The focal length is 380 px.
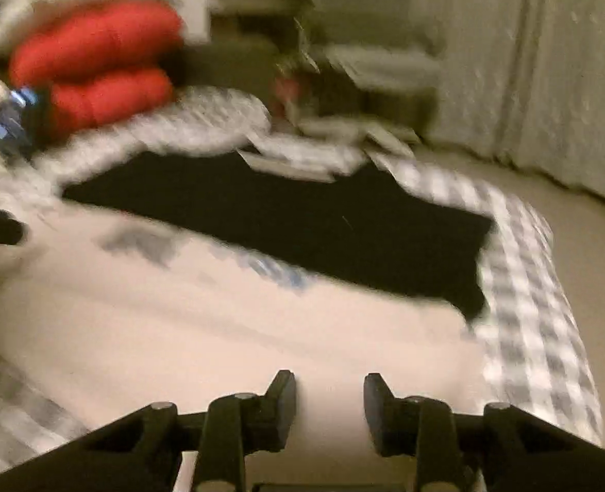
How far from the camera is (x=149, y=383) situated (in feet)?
0.52

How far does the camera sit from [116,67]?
0.60 metres

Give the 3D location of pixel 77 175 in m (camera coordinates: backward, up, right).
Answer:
(-0.400, 0.090, -0.270)

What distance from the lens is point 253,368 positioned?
163 mm

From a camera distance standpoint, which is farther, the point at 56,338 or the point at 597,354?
the point at 597,354

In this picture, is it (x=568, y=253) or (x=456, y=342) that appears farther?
(x=568, y=253)

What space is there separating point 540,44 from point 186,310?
1783mm

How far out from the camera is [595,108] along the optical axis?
1.27 meters

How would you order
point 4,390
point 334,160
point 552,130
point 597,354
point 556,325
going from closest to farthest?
point 4,390 < point 556,325 < point 334,160 < point 597,354 < point 552,130

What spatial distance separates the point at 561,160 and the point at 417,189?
1.56m

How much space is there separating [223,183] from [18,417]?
0.26 metres

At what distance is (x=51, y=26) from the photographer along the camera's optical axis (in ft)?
1.67

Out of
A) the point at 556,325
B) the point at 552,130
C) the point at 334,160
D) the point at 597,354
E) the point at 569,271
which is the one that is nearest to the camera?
the point at 556,325

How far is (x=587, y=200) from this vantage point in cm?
146.7

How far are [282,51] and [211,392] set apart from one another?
6.679ft

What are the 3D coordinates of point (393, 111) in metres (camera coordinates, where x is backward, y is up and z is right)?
(-1.717, 0.649, 0.420)

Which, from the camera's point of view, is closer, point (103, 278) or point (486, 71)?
point (103, 278)

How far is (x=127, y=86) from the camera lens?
0.60 m

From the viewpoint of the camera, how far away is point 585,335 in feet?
2.42

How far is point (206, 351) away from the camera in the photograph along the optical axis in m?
0.17

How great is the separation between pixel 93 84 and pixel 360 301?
63.8 cm

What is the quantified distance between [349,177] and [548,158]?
1.61 metres

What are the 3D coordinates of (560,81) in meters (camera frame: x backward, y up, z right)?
(-1.310, 0.774, 1.119)
